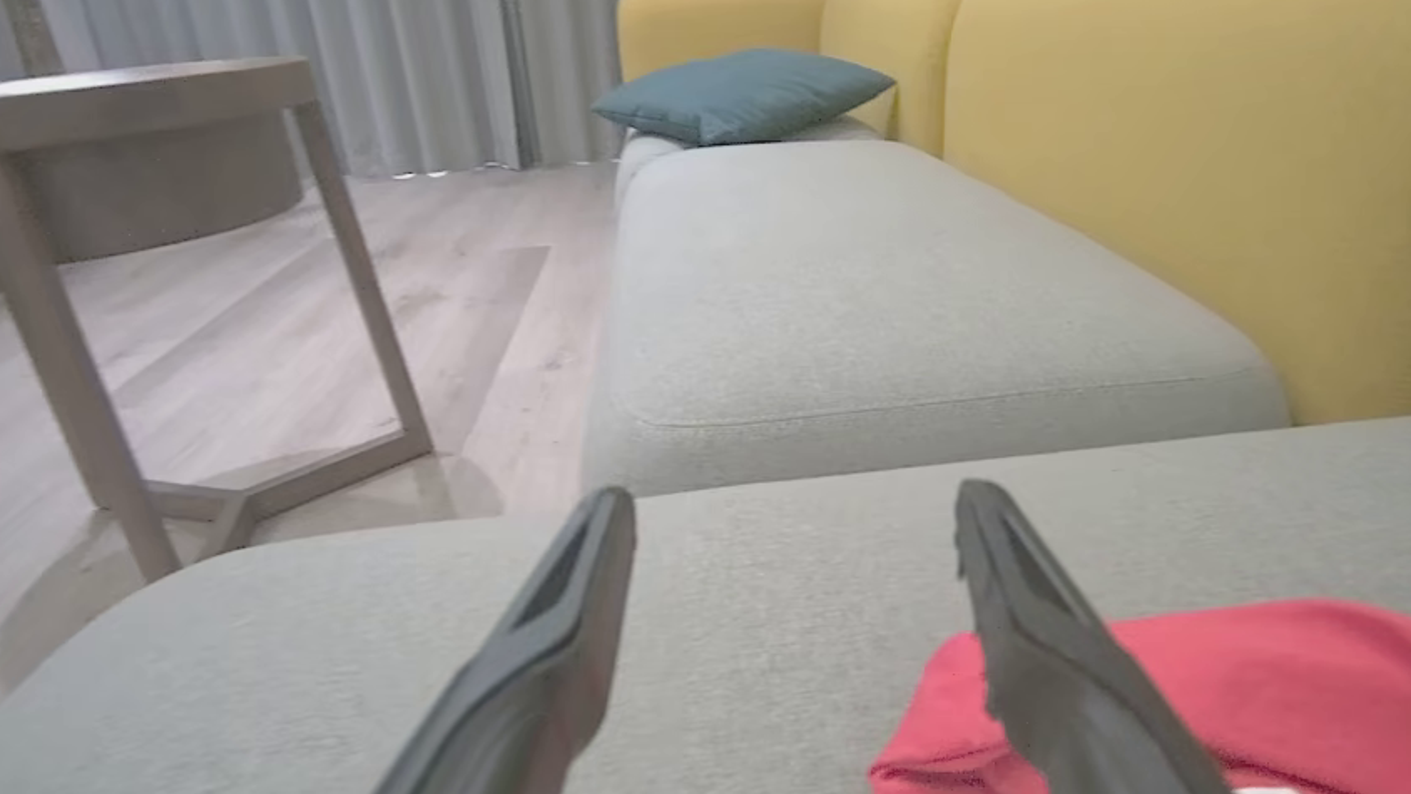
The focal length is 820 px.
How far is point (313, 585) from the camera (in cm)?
37.7
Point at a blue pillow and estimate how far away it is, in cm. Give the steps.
Position in the image: (749, 96)
Edges: (617, 123), (875, 72)
Apparent size = sqrt((875 - 617)^2 + (123 - 72)^2) = 263 px
True size ≈ 56.0 cm
Distance from the camera = focal length * true size / apparent size = 820 * 56.0 / 263 = 174.6 cm
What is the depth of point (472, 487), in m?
1.176
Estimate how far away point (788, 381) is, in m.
0.611
